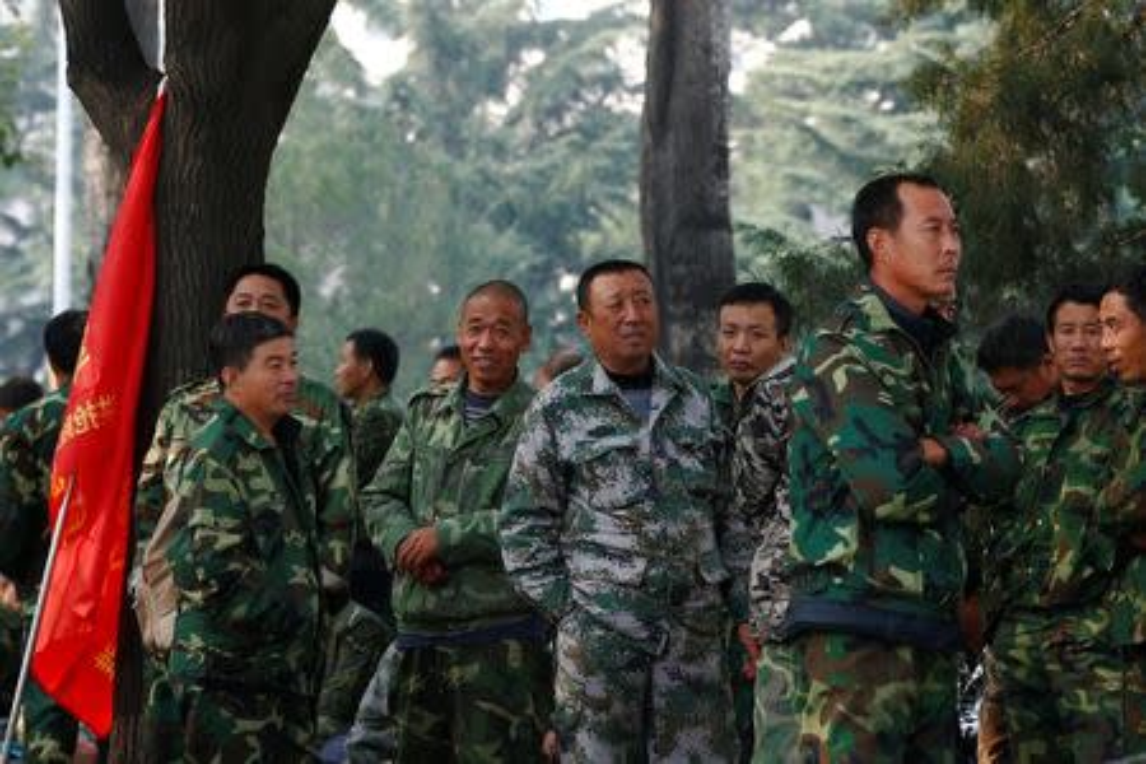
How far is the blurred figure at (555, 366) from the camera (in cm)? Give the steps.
Edges: (532, 384), (582, 352)
True size ~ 33.0 cm
Apparent size = sqrt((582 - 532)**2 + (384 - 352)**2) = 59 px
Focal length ~ 2910 px
Distance from the camera = focal length * true size / apparent size = 2910 * 33.0 / 59 = 1627.6 cm
